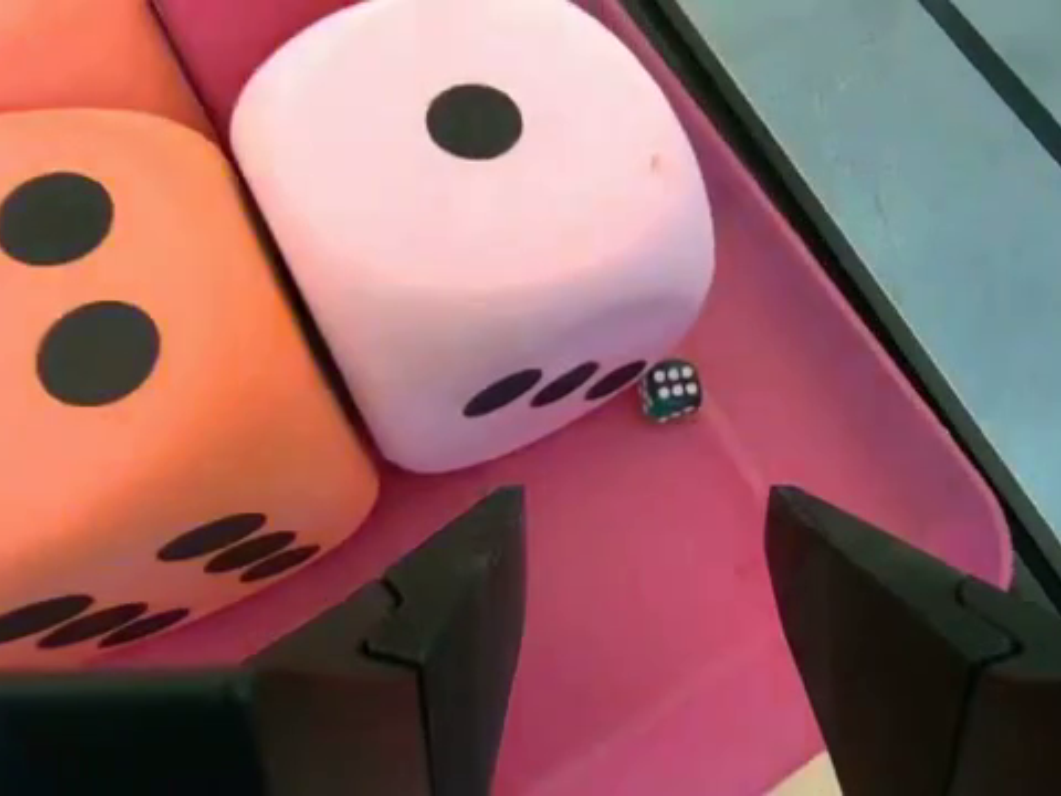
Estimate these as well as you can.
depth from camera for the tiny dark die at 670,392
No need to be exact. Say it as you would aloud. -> twenty centimetres
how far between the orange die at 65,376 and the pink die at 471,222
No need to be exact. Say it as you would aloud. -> seven centimetres
